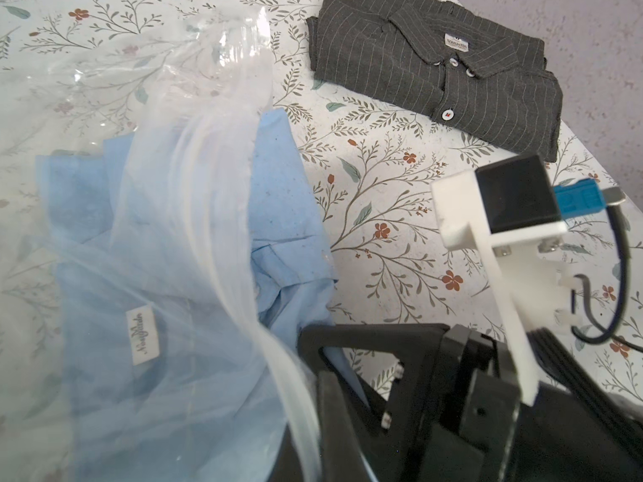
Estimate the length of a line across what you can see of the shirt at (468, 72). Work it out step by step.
Actual size ~ 30.9 cm
Endpoints: (318, 15), (561, 107)
Apparent size = sqrt((561 - 318)**2 + (107 - 15)**2) = 260 px
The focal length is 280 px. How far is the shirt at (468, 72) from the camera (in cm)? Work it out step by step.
Distance from the camera = focal length * actual size / apparent size = 280 * 30.9 / 260 = 33.3 cm
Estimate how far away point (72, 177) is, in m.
0.232
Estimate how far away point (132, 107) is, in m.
0.273
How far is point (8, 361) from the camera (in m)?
0.187
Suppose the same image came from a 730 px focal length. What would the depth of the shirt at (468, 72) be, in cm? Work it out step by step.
Distance from the camera = focal length * actual size / apparent size = 730 * 30.9 / 260 = 86.8 cm
